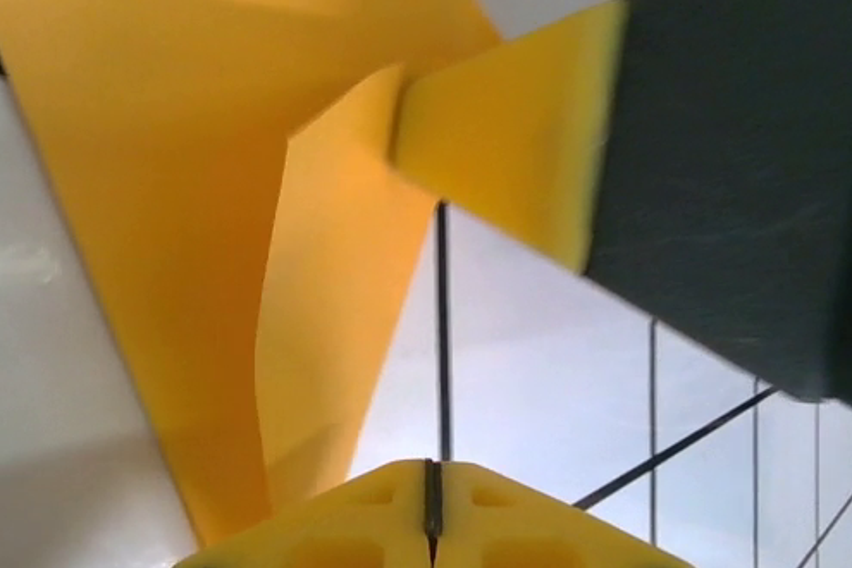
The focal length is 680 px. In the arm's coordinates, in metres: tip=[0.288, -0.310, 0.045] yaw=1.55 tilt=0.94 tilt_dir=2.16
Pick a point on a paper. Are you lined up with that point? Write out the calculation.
Paper: at (186, 90)
Where the gripper would land, going straight down: (296, 454)
Gap right in the image ≈ -0.019 m
Gap up in the image ≈ 0.059 m
Image right, in the arm's axes = (cos(yaw), sin(yaw)) = (cos(1.55), sin(1.55)) = (0.021, 1.000)
Image up, in the arm's axes = (-sin(yaw), cos(yaw)) = (-1.000, 0.021)
Move = gap right × image right + gap up × image up = -0.019 × (0.021, 1.000) + 0.059 × (-1.000, 0.021) = (-0.059, -0.018) m
Target = tip + move = (0.288, -0.310) + (-0.059, -0.018) = (0.229, -0.328) m
Distance to move = √((-0.059)² + (-0.018)²) = 0.062 m
Lined up (within 0.02 m)? 0.062 ≥ 0.02, so no
